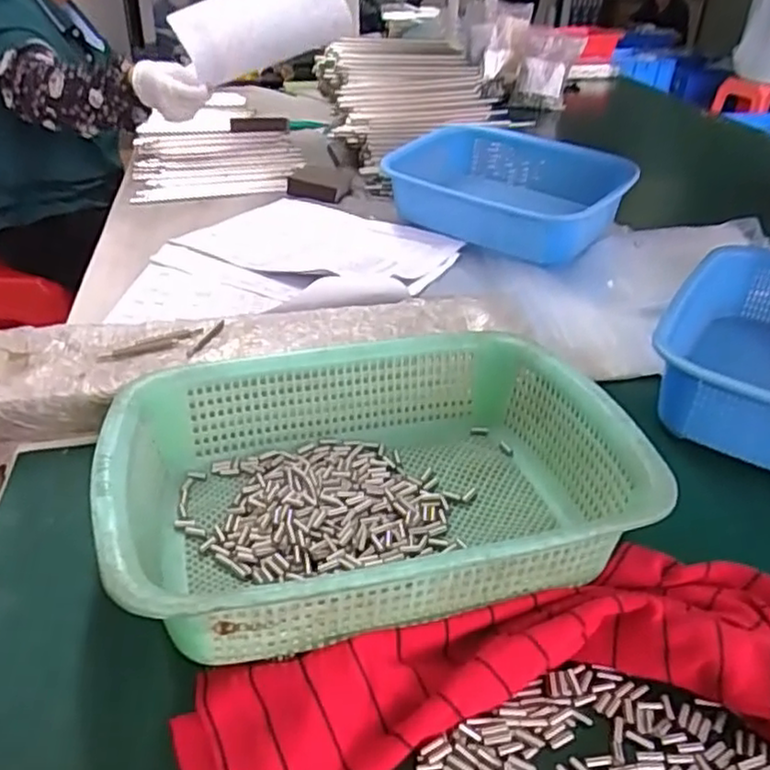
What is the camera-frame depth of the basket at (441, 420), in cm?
42.3
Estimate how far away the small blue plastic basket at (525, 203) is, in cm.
90.9
